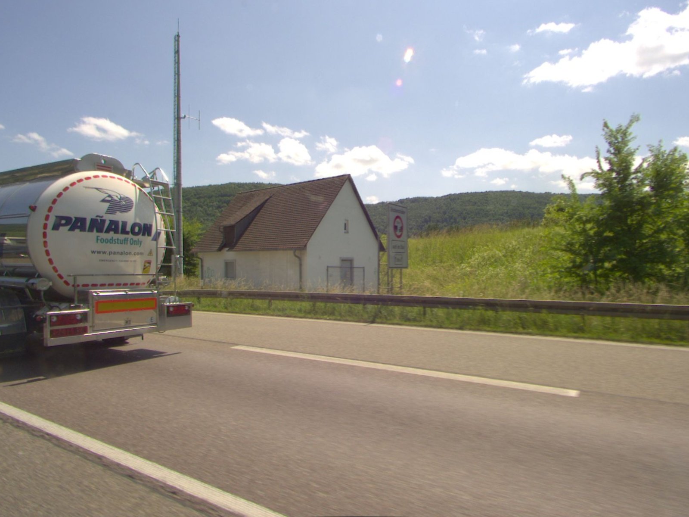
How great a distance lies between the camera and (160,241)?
7.62 meters

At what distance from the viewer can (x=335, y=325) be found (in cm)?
1170

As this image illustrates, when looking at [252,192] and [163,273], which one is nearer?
[163,273]

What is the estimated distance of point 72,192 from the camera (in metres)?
6.55

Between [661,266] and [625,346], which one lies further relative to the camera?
[661,266]

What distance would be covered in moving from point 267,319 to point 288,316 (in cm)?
91

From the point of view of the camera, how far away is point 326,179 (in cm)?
2606

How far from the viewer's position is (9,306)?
6869 millimetres

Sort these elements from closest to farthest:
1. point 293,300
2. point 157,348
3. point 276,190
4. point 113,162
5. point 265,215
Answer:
point 113,162
point 157,348
point 293,300
point 265,215
point 276,190

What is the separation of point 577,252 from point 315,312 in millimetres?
9827

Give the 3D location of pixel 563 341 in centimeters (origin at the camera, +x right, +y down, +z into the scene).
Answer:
(475, 174, 902)

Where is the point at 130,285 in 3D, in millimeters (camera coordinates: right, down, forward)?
(-3613, 443, 7222)

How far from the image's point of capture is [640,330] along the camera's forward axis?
29.5 ft

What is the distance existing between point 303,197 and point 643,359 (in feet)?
68.8

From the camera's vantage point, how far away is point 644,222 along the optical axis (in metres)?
13.5

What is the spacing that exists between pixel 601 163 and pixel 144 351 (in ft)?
50.8

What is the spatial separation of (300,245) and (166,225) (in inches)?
572

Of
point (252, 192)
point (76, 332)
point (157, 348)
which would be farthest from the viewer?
point (252, 192)

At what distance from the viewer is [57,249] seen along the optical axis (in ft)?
20.9

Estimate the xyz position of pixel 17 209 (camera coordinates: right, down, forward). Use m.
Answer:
(-5.29, -0.76, 7.00)

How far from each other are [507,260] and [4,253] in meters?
20.9

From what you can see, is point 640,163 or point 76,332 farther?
point 640,163

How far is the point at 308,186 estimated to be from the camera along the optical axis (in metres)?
26.5
